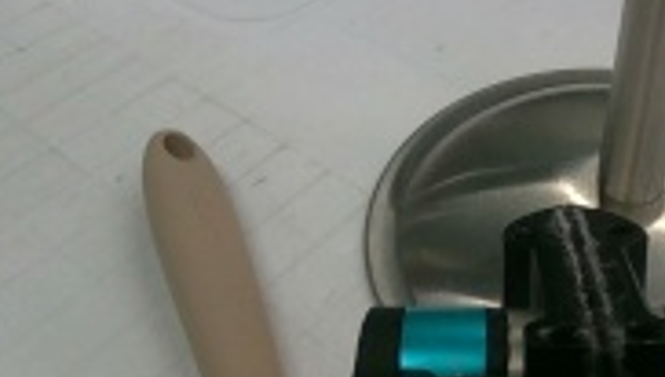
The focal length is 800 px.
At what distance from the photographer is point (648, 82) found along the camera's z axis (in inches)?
7.03

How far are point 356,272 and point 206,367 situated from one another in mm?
49

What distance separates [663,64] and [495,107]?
9.0 centimetres

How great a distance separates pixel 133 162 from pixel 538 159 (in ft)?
0.422

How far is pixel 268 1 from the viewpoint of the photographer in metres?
0.330

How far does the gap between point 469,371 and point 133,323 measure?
16.4cm

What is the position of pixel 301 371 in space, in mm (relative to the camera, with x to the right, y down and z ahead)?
(-7, 47, 204)

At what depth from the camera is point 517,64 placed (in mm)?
282

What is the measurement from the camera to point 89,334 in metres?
0.223

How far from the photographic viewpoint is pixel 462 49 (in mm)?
293

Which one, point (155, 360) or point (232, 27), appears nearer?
point (155, 360)

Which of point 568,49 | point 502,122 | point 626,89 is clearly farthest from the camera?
point 568,49

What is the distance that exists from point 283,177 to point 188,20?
10.0 centimetres

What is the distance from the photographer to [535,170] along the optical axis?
0.237 m

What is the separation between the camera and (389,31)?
306mm

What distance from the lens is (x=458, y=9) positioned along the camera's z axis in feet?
1.023

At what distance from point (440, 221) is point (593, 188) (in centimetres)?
4.7

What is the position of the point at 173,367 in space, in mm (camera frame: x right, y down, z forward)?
(-39, 46, 211)

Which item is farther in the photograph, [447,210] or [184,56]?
[184,56]

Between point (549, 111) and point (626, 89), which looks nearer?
point (626, 89)

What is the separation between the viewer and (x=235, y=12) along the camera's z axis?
32.7 cm

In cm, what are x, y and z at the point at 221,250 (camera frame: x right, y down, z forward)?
(-2.8, 1.7, 22.1)

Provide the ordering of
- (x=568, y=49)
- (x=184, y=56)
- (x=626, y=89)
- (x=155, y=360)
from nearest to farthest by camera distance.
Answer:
(x=626, y=89) < (x=155, y=360) < (x=568, y=49) < (x=184, y=56)
